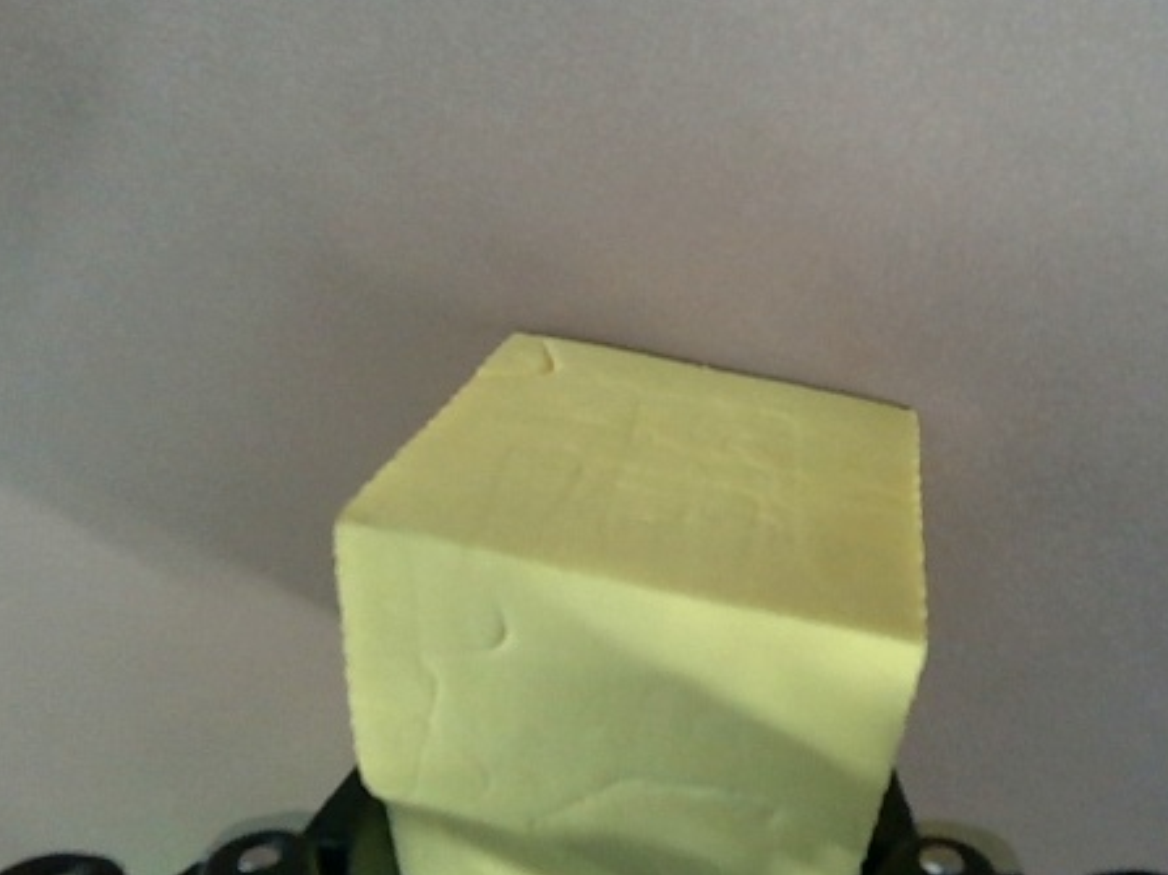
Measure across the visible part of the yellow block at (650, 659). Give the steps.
True span ≈ 6.1 cm
Opposite edges: (337, 578), (901, 724)
Span in pixels = √((901 - 337)² + (724 - 578)²) = 583 px
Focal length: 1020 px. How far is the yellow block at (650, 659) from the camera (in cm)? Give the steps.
Depth = focal length × true span / span in pixels = 1020 × 6.1 / 583 = 10.7 cm
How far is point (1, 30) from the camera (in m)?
0.161
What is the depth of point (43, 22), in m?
0.159
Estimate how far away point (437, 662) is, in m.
0.111
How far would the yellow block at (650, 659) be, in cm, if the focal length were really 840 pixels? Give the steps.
Depth = focal length × true span / span in pixels = 840 × 6.1 / 583 = 8.8 cm
